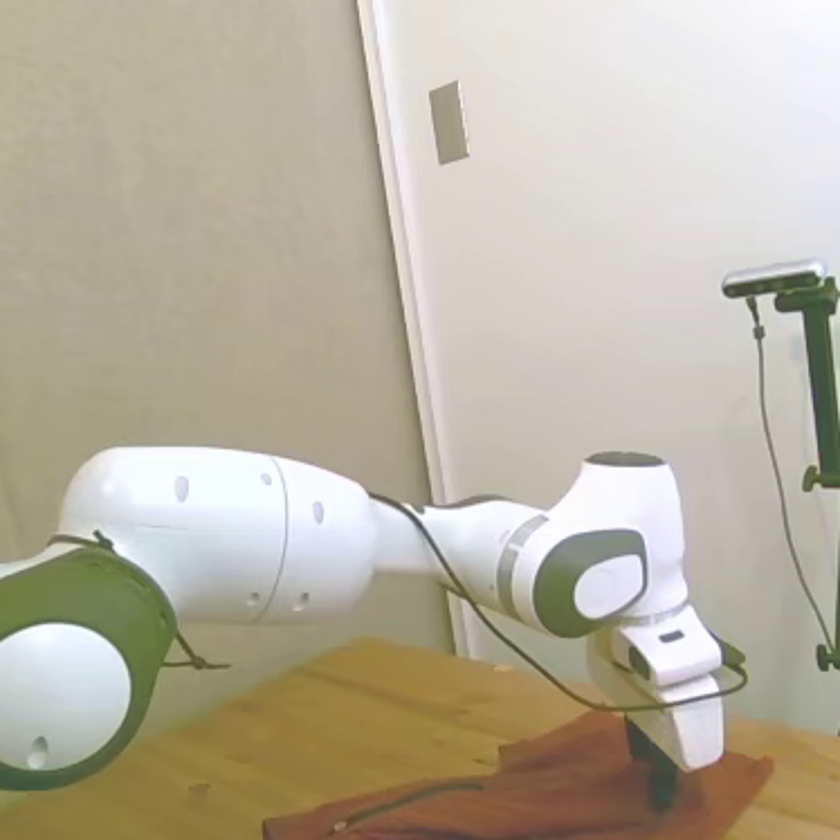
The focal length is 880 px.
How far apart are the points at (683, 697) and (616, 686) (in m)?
0.133
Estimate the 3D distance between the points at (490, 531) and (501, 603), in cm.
6.0
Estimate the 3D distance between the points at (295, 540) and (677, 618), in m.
0.362
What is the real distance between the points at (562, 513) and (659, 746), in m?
0.246
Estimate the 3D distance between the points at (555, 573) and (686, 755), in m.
0.196
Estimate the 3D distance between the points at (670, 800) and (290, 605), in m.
0.464
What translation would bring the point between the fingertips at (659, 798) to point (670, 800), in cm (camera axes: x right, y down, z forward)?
0.6, -0.5, -2.3
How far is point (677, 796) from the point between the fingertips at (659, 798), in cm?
2.7
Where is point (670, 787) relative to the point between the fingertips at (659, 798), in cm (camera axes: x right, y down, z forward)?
0.5, -2.0, -3.2
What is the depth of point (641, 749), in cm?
84.3
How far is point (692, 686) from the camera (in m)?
0.718
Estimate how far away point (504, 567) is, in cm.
69.5
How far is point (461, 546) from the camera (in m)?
0.740
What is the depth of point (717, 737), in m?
0.723
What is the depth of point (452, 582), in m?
0.752
